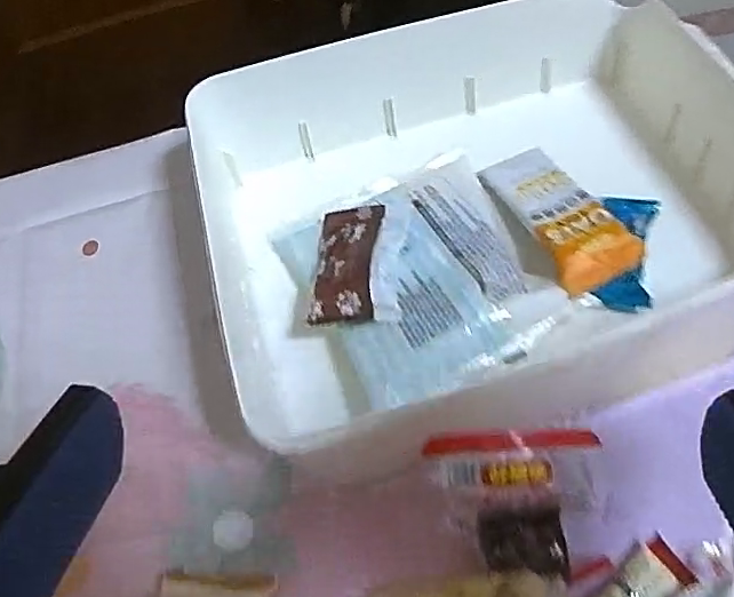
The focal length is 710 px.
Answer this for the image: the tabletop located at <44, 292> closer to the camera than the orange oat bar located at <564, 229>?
no

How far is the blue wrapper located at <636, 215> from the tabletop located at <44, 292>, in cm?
about 38.5 centimetres

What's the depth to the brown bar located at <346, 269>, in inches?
about 15.0 inches

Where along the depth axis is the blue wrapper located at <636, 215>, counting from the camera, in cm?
about 39.7 centimetres

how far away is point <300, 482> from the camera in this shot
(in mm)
about 357 millimetres

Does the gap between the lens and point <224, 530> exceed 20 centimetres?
yes

